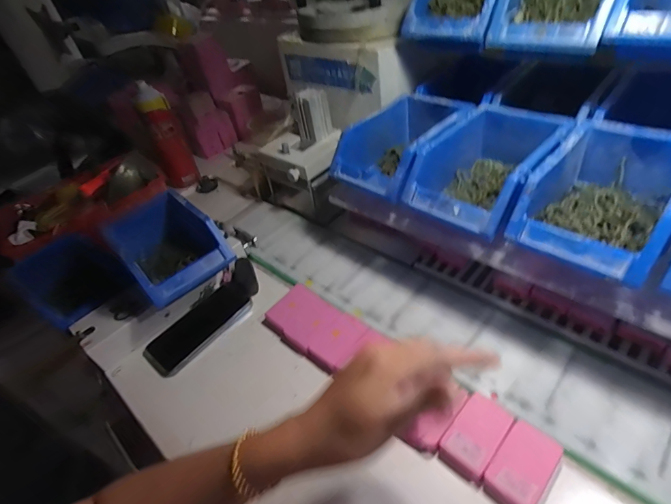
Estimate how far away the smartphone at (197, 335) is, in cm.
54.7
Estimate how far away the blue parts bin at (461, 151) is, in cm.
47.4
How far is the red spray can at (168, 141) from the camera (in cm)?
79.3
